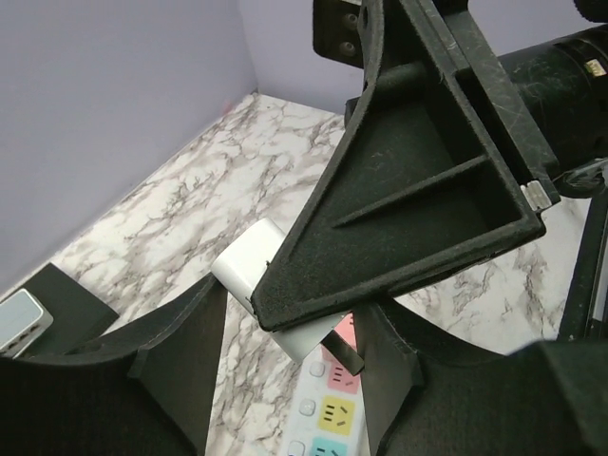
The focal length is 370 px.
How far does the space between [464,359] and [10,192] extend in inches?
26.19

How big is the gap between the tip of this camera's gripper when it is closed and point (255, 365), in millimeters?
350

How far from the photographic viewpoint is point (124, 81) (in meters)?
0.62

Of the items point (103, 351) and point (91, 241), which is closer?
point (103, 351)

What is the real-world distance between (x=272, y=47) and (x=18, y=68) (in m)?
0.47

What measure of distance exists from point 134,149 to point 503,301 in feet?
2.16

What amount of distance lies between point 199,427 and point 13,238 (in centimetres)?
62.2

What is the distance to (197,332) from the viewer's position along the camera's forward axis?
104 mm

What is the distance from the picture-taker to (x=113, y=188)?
679 mm

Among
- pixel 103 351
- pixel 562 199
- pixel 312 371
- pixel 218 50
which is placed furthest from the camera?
pixel 218 50

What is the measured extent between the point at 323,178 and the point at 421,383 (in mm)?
72

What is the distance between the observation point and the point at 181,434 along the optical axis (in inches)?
3.65

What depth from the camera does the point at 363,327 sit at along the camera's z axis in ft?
0.39

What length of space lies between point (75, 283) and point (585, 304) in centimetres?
69.7

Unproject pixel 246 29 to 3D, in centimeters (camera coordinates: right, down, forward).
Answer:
(-13.2, -43.9, 80.2)

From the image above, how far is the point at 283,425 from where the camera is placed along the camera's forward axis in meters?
0.41

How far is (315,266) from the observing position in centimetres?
11.2

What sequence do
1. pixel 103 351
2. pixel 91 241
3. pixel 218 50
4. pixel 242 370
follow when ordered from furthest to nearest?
pixel 218 50
pixel 91 241
pixel 242 370
pixel 103 351

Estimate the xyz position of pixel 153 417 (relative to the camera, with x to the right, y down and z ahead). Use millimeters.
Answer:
(-32, 38, 76)

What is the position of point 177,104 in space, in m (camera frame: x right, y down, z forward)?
(-0.256, -0.252, 0.731)

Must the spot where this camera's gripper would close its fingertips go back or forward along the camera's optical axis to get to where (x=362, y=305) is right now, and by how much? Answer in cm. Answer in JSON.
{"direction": "back", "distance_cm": 3.1}

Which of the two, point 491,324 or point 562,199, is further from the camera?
point 562,199

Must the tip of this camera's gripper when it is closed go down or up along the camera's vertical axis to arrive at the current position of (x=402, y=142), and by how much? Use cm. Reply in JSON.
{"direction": "up", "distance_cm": 4.9}

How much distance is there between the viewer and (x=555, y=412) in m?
0.03

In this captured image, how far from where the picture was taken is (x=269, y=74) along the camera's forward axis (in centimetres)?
86.0

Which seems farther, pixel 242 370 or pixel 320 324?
pixel 242 370

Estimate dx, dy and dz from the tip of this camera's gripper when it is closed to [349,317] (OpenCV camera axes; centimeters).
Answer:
(5.2, 7.3, 25.1)
